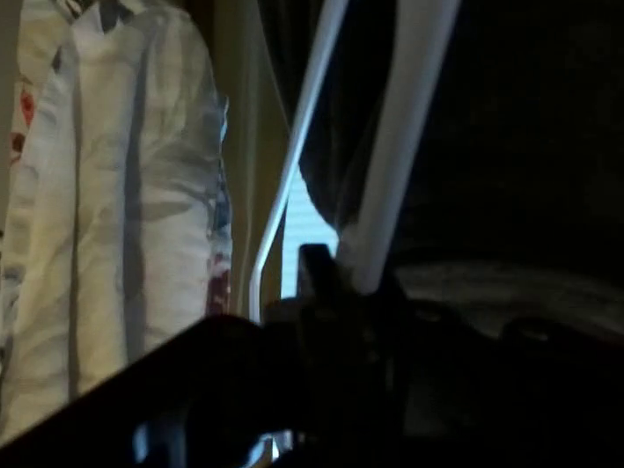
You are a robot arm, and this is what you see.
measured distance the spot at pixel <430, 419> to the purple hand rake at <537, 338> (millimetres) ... not visible
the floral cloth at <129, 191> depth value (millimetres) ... 276
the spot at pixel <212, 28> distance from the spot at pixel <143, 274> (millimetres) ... 987
